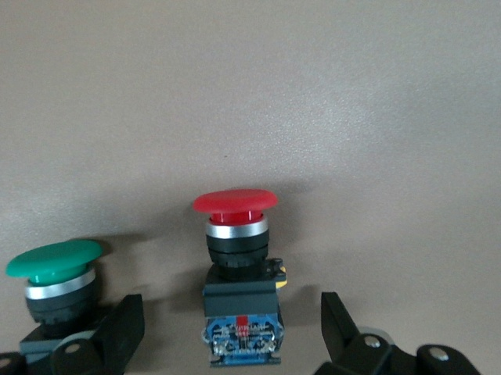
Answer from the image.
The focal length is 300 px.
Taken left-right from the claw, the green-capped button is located 3 in left.
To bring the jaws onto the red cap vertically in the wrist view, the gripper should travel 2 in up.
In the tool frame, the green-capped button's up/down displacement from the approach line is 1 in up.
